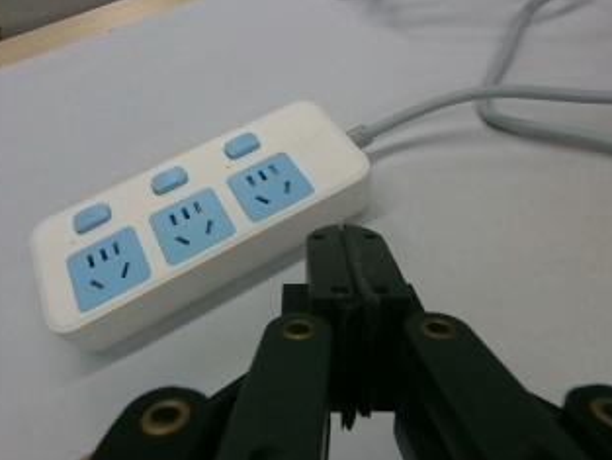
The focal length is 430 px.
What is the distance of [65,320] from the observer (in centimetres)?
18.1

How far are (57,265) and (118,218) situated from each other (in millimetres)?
34

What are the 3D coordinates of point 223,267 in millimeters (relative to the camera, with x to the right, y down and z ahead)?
(-39, 17, 200)

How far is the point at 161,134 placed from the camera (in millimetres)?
287

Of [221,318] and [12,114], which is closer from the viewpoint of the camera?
[221,318]

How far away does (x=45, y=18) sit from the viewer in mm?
1740

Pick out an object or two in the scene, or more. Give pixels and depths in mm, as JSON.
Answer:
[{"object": "blue switch", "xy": [169, 179], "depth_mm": 217}, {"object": "power strip", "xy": [206, 218], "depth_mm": 203}]

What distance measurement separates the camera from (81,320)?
180mm

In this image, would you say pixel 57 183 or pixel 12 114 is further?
pixel 12 114

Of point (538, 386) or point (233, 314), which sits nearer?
point (538, 386)

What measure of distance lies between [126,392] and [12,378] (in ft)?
0.193

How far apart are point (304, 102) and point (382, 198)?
0.071 m

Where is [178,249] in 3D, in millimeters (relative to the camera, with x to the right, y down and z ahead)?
(-58, 9, 194)

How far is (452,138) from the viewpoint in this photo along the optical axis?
0.256 m

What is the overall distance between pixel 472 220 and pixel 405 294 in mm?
158

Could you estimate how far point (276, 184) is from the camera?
210mm

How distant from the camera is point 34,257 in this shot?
0.666 feet

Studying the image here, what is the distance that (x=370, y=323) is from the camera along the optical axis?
0.262 feet
